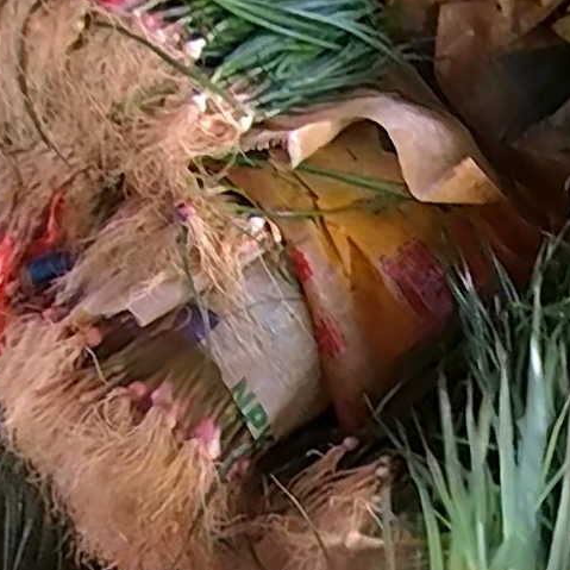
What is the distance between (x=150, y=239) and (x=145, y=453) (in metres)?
0.215

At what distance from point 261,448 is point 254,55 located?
45.8cm

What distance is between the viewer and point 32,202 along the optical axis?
75.1cm

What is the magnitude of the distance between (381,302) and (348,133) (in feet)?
0.781

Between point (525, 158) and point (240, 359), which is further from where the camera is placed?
point (525, 158)

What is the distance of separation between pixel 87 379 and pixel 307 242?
234 millimetres

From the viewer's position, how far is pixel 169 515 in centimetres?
54.9

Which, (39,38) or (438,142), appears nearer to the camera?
(39,38)

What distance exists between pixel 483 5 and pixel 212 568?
0.850m

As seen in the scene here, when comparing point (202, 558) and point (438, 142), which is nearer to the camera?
point (202, 558)

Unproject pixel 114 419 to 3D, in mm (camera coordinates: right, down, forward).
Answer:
(-135, 107, 574)

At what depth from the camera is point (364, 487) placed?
0.562 metres

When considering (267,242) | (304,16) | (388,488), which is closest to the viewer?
(388,488)

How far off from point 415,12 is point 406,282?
587 millimetres

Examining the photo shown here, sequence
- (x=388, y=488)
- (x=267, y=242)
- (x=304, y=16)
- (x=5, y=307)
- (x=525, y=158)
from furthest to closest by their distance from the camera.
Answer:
(x=525, y=158) > (x=304, y=16) > (x=5, y=307) > (x=267, y=242) > (x=388, y=488)

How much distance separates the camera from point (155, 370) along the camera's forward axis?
60.2 cm

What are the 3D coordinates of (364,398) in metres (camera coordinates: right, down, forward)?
(0.071, 0.101, 0.632)

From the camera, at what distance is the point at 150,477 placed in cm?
55.3

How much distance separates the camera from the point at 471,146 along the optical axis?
852 millimetres

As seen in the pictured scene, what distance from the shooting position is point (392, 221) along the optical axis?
0.746 meters

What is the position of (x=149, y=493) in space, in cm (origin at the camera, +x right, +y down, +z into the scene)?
(-10.3, 15.9, 54.9)

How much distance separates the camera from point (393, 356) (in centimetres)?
67.9

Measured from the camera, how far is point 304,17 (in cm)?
89.8
